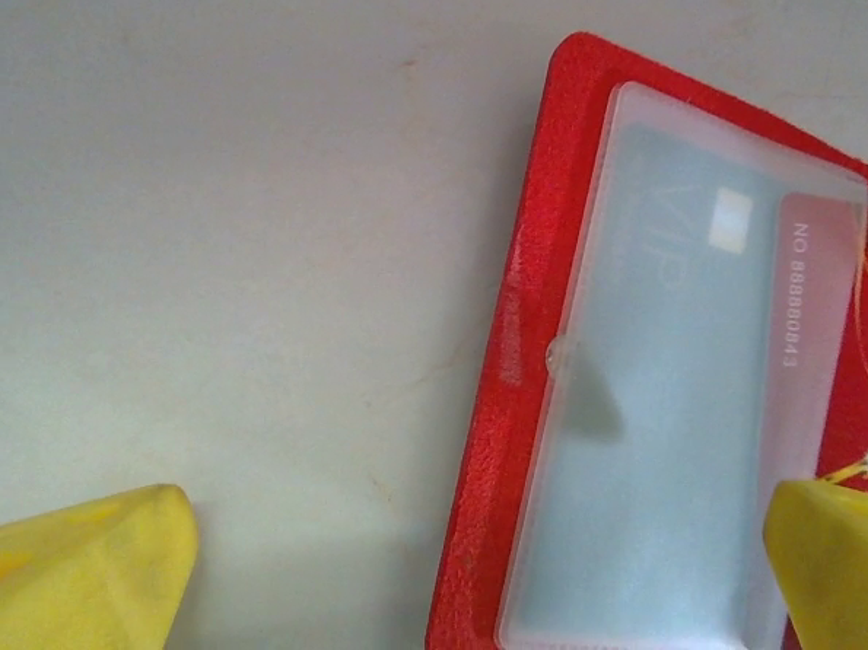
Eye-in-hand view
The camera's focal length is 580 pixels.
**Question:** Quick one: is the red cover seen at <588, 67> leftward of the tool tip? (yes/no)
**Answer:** no

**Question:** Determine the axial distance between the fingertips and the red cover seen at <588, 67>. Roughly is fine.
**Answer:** approx. 4 cm

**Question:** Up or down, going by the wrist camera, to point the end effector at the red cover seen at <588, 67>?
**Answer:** up

